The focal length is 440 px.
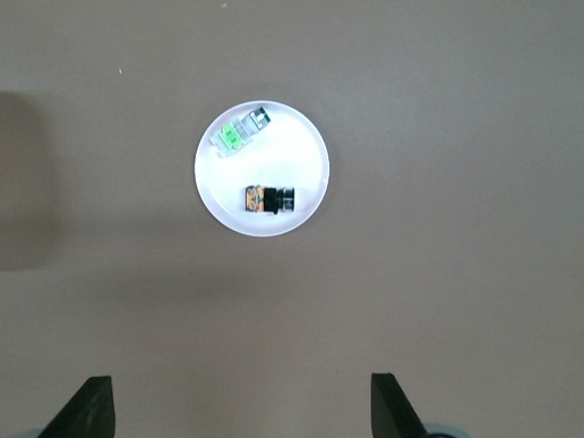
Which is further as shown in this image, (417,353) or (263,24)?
(417,353)

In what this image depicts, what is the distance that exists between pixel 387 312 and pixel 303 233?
0.17m

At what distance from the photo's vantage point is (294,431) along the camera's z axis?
677 mm

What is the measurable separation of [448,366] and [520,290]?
153 millimetres

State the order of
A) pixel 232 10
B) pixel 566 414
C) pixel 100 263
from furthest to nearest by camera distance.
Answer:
1. pixel 566 414
2. pixel 100 263
3. pixel 232 10

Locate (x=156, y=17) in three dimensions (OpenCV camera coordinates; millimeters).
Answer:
(-184, -273, 585)

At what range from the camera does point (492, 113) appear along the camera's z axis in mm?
612

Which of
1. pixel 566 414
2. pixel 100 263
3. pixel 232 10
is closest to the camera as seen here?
pixel 232 10

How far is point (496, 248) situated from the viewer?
2.098 feet

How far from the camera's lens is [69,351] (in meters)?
0.65

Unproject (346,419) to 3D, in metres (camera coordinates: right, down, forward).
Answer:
(0.084, 0.310, 0.675)

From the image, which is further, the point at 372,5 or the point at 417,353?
the point at 417,353

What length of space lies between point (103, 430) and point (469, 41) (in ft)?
2.06

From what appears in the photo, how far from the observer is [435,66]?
1.973ft

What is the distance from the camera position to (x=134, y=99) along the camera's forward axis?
23.61 inches

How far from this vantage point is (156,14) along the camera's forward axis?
584 millimetres

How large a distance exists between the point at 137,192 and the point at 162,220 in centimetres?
5.2

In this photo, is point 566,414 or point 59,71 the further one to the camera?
point 566,414

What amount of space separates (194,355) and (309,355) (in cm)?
17.5

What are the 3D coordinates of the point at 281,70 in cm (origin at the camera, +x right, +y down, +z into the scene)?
(-1.5, -20.2, 59.9)

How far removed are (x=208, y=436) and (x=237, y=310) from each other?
21.3cm

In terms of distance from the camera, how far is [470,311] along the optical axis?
653mm

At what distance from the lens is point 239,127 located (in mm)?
579
